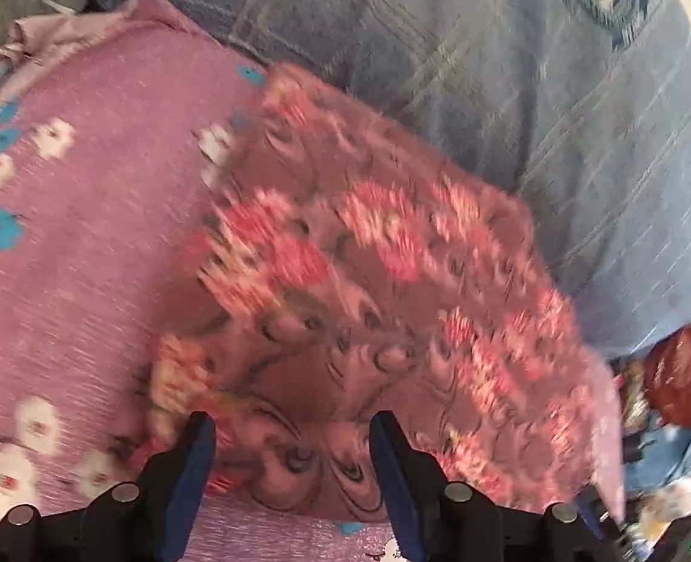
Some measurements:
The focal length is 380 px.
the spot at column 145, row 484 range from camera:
6.7 cm
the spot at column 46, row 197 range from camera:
12.3 cm
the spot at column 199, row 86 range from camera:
20.2 cm
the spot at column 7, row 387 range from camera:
8.4 cm
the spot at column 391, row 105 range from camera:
28.9 cm
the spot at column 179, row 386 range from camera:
11.8 cm
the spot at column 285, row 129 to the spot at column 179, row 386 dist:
14.5 cm
